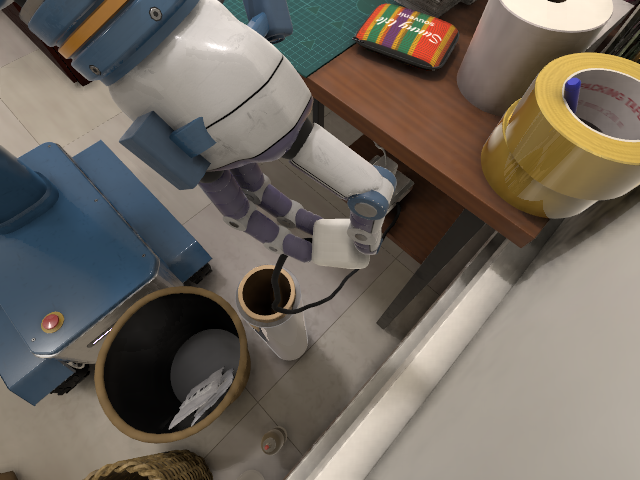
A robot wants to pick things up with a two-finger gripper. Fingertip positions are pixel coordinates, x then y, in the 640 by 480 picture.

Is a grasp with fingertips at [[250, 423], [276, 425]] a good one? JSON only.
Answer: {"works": false, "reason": "misses"}

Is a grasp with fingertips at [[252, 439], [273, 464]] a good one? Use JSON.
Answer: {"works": false, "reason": "misses"}

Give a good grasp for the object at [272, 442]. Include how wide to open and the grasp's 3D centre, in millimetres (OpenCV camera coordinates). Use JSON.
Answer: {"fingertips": [[259, 432], [280, 456]], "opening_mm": 65, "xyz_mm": [-107, 436, 725]}

